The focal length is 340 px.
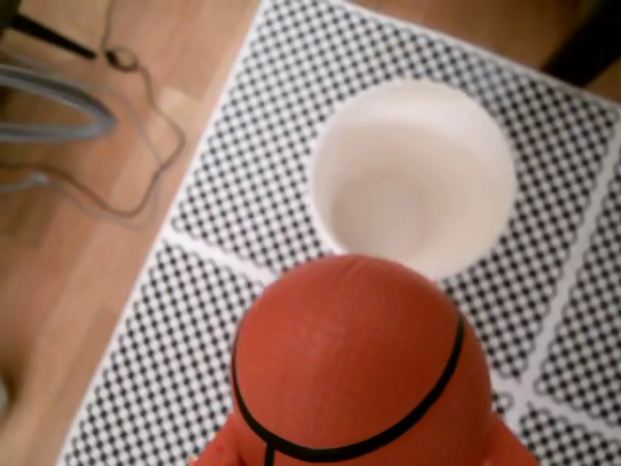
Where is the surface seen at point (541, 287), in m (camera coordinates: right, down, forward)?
(0.166, 0.036, 0.240)

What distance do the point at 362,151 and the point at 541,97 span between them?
159mm

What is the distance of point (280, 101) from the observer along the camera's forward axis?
261mm

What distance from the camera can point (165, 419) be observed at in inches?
9.78

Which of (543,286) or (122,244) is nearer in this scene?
(543,286)

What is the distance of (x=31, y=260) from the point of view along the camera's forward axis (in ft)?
2.843

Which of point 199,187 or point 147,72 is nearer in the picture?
point 199,187

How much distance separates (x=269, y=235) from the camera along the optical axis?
0.256 meters

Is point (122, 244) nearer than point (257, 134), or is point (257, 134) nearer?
point (257, 134)

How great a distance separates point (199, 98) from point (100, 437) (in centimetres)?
80.1

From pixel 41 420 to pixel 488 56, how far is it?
116.2 centimetres

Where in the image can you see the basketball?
[349, 365]

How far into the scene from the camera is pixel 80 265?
33.48 inches

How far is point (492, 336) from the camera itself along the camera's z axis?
0.793 feet

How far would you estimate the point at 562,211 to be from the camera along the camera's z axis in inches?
9.57

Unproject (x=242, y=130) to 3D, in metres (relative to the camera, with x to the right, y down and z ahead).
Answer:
(-0.052, -0.083, 0.262)

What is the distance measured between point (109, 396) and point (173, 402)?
0.166 ft

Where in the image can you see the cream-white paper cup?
(411, 175)

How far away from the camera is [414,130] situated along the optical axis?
18.3 cm
